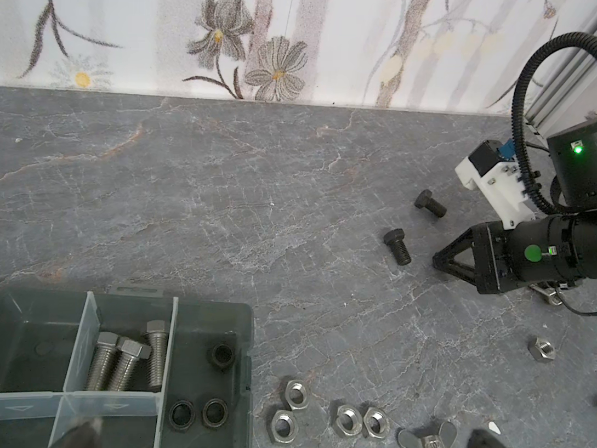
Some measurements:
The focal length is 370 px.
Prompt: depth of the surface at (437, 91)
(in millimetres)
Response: It's about 727 millimetres away.

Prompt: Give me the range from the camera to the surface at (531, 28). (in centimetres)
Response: I'd say 69.0 centimetres.

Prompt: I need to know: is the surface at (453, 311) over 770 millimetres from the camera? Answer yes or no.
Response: no

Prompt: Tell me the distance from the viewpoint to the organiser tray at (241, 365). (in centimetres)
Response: Looks like 28.7 centimetres.

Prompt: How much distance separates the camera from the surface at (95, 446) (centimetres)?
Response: The camera is 9.2 centimetres from the surface at (95, 446).

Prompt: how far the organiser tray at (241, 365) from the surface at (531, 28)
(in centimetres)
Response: ~74.8 centimetres

